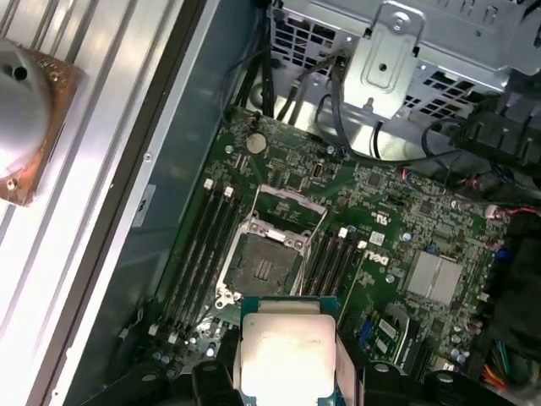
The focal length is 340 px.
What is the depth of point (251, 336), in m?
0.15
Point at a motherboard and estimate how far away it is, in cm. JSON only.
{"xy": [286, 217], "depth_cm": 33.4}
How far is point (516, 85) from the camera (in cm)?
25.7
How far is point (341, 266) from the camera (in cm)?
32.7
